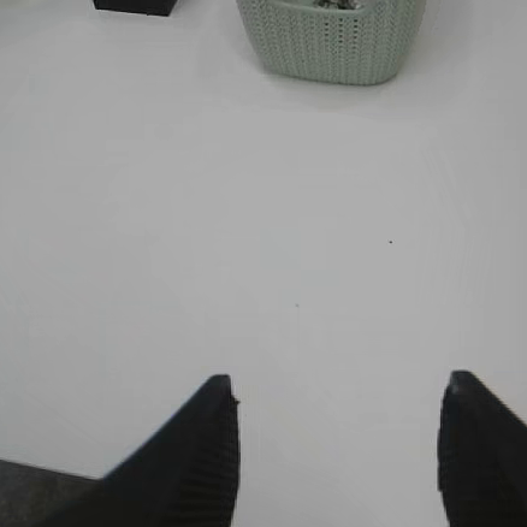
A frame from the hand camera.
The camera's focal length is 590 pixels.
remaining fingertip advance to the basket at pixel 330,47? Still 37.3cm.
